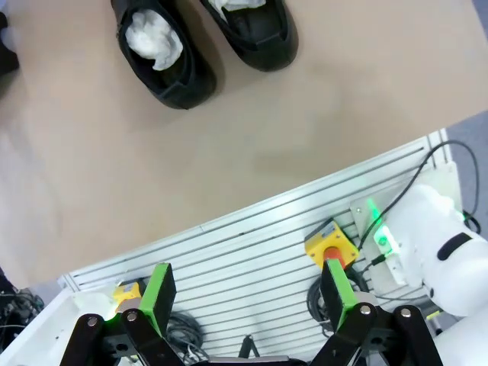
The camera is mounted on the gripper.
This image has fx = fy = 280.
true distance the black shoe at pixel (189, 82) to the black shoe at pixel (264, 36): 8.6 cm
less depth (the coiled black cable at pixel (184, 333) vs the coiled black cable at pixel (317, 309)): the coiled black cable at pixel (317, 309)
